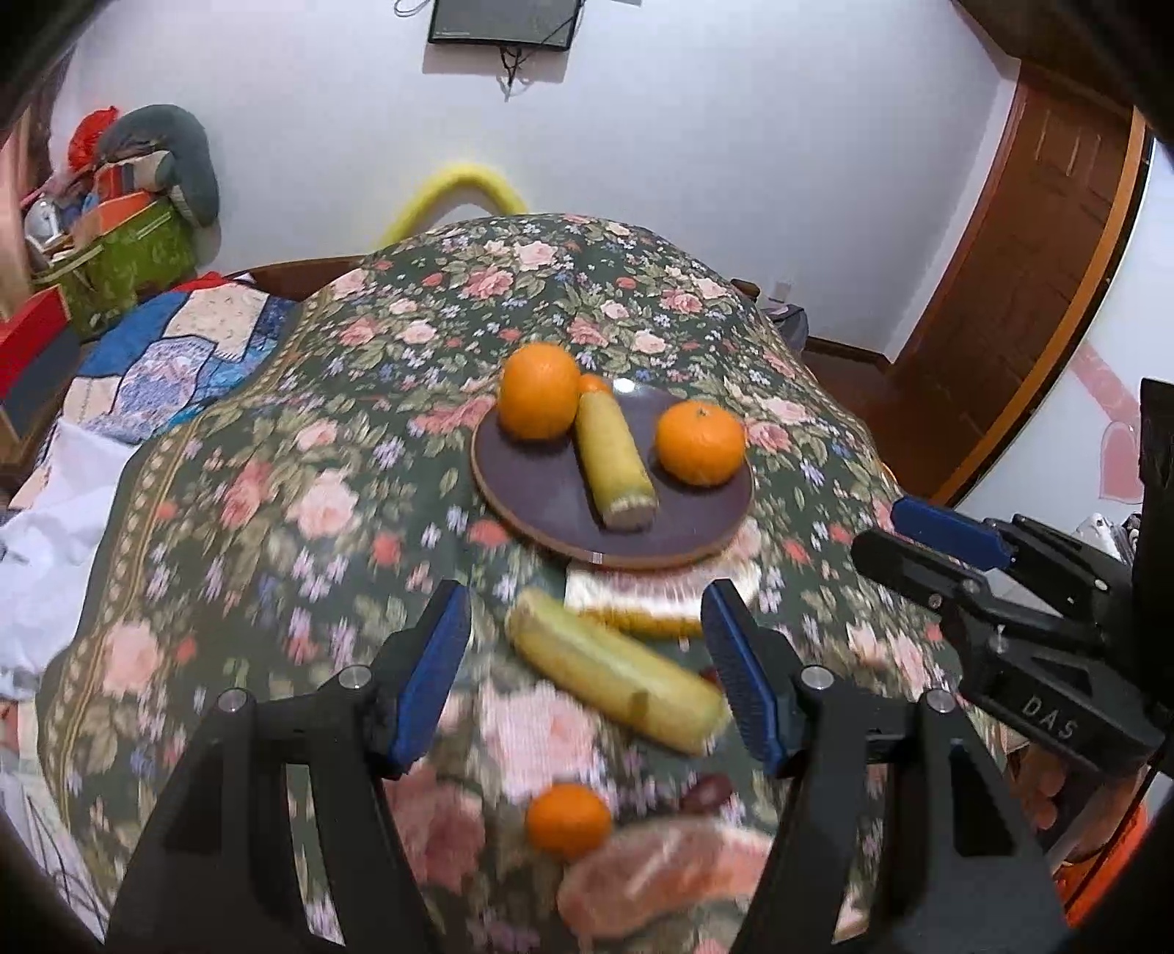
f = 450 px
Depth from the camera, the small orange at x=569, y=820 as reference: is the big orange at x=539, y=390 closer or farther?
farther
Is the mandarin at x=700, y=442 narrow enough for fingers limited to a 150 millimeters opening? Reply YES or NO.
YES
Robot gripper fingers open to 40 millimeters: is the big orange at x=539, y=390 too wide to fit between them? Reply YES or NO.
YES
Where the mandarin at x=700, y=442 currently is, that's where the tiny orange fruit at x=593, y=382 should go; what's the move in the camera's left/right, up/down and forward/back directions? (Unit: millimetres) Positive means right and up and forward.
[68, -47, -49]
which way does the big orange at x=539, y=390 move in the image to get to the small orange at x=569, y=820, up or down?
down
